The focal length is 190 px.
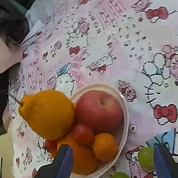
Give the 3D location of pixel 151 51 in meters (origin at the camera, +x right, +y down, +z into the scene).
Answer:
(0.120, -0.073, 0.349)

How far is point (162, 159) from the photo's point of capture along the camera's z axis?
0.094m

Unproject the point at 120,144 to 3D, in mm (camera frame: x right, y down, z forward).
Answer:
(50, 90, 297)

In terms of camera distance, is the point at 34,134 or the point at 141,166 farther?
the point at 34,134

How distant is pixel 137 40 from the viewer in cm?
38.7

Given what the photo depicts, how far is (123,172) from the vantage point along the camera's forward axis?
0.287m

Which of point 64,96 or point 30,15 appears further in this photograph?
point 30,15

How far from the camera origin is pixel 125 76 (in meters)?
0.368

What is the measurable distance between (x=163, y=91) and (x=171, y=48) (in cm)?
8.0

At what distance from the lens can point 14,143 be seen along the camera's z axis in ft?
1.898

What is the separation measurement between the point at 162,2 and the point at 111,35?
152mm

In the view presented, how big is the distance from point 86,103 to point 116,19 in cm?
27.3

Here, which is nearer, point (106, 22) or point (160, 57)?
point (160, 57)

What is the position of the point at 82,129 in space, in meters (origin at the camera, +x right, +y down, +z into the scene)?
(-0.010, 0.061, 0.284)

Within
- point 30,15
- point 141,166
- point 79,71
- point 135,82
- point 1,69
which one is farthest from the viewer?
point 30,15

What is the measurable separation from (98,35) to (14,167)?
0.474 meters

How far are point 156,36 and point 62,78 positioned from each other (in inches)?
11.14

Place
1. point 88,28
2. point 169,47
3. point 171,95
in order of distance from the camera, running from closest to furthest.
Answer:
point 171,95
point 169,47
point 88,28

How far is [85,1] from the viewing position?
62.4cm

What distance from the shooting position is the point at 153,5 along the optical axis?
0.384 m

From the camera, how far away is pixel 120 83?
0.370 metres

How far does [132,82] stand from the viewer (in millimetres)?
351

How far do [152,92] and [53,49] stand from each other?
418 millimetres
